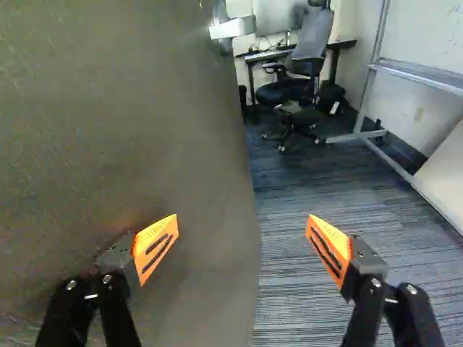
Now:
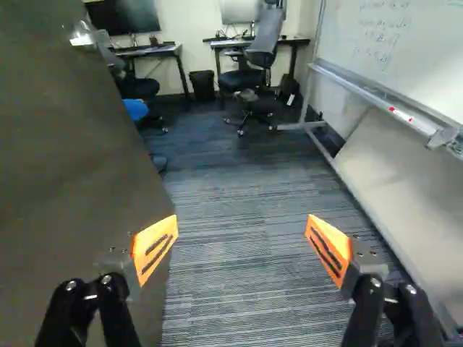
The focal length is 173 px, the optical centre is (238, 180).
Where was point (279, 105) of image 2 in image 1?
[321, 115]
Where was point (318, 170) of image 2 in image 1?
[394, 193]
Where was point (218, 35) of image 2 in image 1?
[251, 49]
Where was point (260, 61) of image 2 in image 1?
[304, 69]
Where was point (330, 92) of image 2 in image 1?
[391, 95]
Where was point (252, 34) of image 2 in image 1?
[287, 43]
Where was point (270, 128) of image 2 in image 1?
[316, 141]
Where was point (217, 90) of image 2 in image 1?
[250, 104]
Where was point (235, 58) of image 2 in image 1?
[269, 70]
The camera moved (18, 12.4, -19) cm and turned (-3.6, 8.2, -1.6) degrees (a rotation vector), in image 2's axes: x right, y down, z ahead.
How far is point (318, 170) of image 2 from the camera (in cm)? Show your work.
In image 1: (394, 193)
Lens distortion: small
Corrected for the turn = (394, 193) rotated by (3.6, -8.2, 1.6) degrees = (353, 185)
Disparity in x = 353 − 318 = 35 px
Pixels from centre = 353 − 238 = 115 px
Depth = (focal length × move right − pixels from centre × move ahead) / disparity = (173 × 18 − 115 × (-19)) / 35 = (3114 − (-2185)) / 35 = 5299 / 35 = 151.4 cm
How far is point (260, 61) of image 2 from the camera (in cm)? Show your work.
In image 1: (304, 69)
Lens distortion: small
Corrected for the turn = (304, 69) rotated by (3.6, -8.2, 1.6) degrees = (282, 60)
Disparity in x = 282 − 260 = 22 px
Pixels from centre = 282 − 238 = 44 px
Depth = (focal length × move right − pixels from centre × move ahead) / disparity = (173 × 18 − 44 × (-19)) / 22 = (3114 − (-836)) / 22 = 3950 / 22 = 179.5 cm
